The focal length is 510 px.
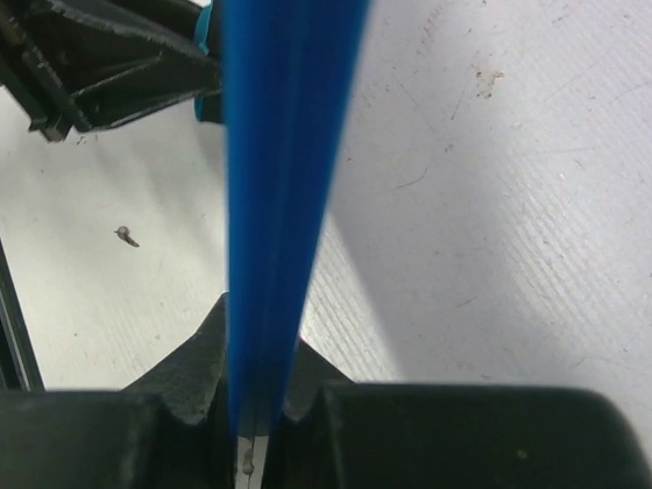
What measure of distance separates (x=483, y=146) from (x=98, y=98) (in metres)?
0.196

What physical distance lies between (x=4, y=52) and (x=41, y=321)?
0.219 m

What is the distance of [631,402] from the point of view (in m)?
0.235

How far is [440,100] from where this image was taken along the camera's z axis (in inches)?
11.07

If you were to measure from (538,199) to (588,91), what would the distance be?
0.057 meters

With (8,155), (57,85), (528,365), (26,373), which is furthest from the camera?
(8,155)

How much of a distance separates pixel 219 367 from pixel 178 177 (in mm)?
263

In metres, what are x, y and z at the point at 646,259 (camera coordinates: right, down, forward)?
(0.139, 0.006, 0.241)

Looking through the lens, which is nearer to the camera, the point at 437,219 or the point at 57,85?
the point at 57,85

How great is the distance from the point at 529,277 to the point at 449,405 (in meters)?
0.237

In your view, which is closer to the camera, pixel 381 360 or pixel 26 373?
pixel 381 360

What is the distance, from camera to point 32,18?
0.200 m

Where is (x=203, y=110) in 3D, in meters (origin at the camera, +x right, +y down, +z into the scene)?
(-0.063, -0.069, 0.252)

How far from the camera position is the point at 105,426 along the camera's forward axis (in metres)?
0.032

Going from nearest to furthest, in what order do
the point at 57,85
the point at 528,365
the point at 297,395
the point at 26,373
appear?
the point at 297,395 < the point at 57,85 < the point at 528,365 < the point at 26,373

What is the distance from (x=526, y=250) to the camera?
25.7cm

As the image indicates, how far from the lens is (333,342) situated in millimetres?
280

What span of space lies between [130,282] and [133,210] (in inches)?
1.99

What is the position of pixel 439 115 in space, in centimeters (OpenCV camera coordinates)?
(5.9, -6.9, 28.0)

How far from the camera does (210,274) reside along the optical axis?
311 millimetres

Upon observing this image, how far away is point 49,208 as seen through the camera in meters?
0.366

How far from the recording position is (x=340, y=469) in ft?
0.109

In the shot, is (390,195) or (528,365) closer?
(528,365)
